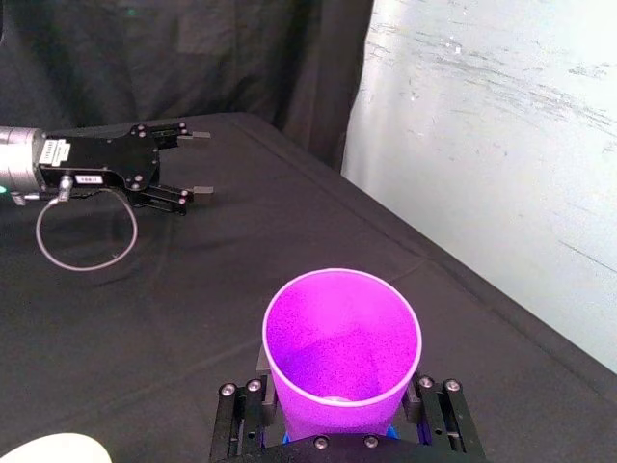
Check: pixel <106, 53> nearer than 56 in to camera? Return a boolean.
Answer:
true
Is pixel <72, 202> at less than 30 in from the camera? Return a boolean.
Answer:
true
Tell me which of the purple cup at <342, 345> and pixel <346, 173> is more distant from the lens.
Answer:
Pixel <346, 173> is the farther one.
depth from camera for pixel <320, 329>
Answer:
Estimated at 7 in.
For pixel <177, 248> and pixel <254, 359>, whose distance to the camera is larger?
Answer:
It would be pixel <177, 248>.
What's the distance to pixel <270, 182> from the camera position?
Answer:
The depth is 23 in.
